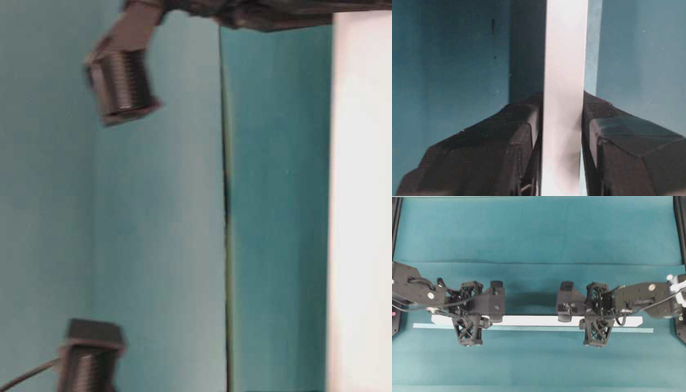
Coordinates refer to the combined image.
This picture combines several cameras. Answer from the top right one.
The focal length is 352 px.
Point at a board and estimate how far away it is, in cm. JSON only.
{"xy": [566, 63], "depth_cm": 12.6}
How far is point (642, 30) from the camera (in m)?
0.18
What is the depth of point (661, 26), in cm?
18.3
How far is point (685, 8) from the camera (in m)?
0.18
